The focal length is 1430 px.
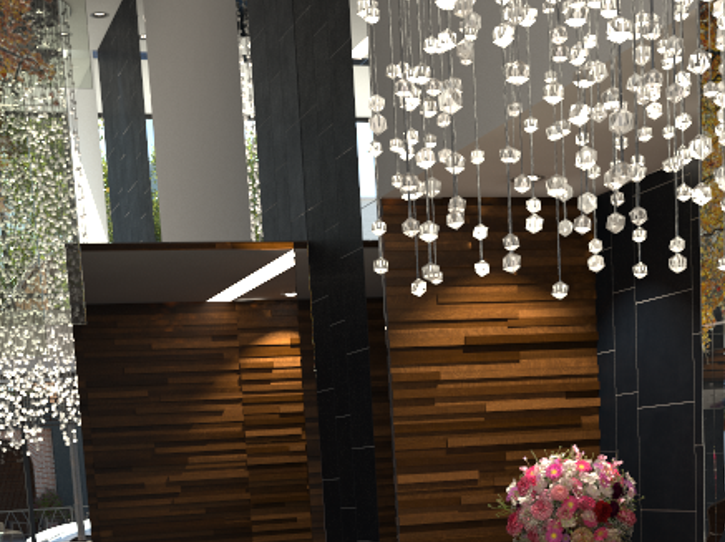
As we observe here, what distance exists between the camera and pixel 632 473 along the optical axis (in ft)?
26.7

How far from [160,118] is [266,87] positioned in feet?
2.33

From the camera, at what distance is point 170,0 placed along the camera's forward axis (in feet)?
31.2

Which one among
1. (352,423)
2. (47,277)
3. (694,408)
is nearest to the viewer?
(694,408)

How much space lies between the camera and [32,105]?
821 centimetres

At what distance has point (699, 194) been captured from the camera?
10.4 ft

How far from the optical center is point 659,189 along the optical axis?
8.00 metres

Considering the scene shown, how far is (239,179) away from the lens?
9.49 meters

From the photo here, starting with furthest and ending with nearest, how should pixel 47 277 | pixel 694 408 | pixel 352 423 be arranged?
pixel 352 423 > pixel 47 277 > pixel 694 408

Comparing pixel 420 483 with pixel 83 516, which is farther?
pixel 83 516

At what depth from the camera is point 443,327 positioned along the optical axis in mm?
8310

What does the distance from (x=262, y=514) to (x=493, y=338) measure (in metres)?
4.44

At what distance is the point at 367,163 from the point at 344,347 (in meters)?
1.11

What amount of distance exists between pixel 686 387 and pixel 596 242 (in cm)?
393

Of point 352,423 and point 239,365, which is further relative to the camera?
point 239,365

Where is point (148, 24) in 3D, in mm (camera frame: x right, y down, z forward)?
(-1288, -1407, 9442)

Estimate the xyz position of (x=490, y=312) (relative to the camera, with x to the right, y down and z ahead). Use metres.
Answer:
(0.72, 0.23, 8.40)

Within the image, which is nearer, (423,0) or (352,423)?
(423,0)

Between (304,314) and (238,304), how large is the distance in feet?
9.14

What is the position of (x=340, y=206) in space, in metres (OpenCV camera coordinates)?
(-0.13, -0.35, 8.92)

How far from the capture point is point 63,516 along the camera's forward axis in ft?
28.9

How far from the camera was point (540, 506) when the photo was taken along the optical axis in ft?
24.1

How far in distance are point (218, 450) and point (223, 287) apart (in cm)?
146
